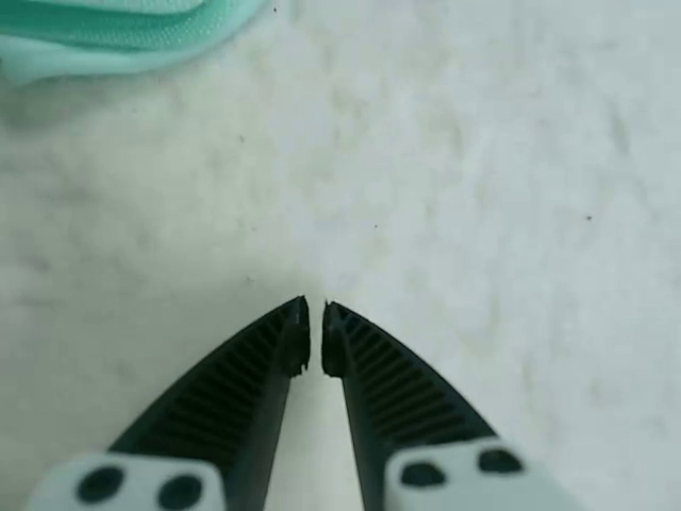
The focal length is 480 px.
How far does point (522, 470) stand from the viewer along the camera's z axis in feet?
0.236

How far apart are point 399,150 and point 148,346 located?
0.095 m

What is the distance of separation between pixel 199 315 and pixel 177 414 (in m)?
0.054

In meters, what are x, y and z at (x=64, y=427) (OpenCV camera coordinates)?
(-0.082, 0.049, 0.136)

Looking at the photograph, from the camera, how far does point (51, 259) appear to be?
140mm

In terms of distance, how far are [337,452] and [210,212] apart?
0.081m

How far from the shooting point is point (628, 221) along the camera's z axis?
15.2 centimetres

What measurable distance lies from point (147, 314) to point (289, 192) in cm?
5.5

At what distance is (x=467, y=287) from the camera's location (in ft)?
0.483

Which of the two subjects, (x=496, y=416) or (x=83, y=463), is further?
(x=496, y=416)

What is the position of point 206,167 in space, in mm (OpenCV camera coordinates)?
(-44, -27, 145)

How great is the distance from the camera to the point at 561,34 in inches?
6.13

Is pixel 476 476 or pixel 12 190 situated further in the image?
pixel 12 190

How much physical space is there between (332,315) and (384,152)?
0.181 feet

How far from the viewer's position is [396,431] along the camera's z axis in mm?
86

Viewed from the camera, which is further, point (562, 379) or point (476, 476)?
point (562, 379)

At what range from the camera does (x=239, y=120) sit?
14.7 cm

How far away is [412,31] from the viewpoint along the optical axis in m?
0.153

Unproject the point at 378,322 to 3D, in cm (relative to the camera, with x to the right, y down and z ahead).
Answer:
(0.8, 2.0, 14.5)

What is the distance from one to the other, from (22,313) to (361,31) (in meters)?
0.132

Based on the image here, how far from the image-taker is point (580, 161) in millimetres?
152
